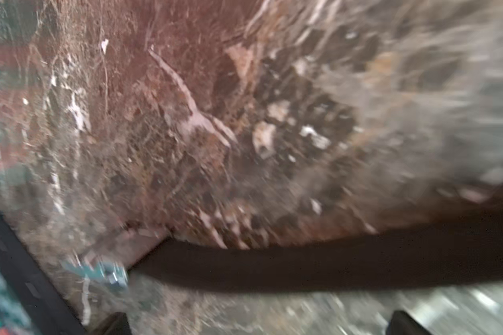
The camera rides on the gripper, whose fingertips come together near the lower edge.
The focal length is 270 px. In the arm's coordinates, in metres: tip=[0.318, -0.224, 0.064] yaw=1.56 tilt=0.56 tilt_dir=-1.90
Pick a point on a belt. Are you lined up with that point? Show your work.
Belt: pixel (378, 261)
Spot straight below the gripper: (309, 252)
Error right in the image ≈ 0.032 m
Error up in the image ≈ 0.005 m, ignoring height (the point only appears below the landing spot because of the viewpoint)
Image right, in the arm's axes = (cos(yaw), sin(yaw)) = (cos(1.56), sin(1.56)) = (0.011, 1.000)
Image up, in the arm's axes = (-sin(yaw), cos(yaw)) = (-1.000, 0.011)
Move = error right * image right + error up * image up = 0.032 * (0.011, 1.000) + 0.005 * (-1.000, 0.011) = (-0.005, 0.032) m
Goal = tip + move = (0.318, -0.224) + (-0.005, 0.032) = (0.313, -0.192) m
Distance to move = sqrt((-0.005)^2 + 0.032^2) = 0.032 m
Lined up (within 0.02 m)? 0.032 >= 0.02, so no
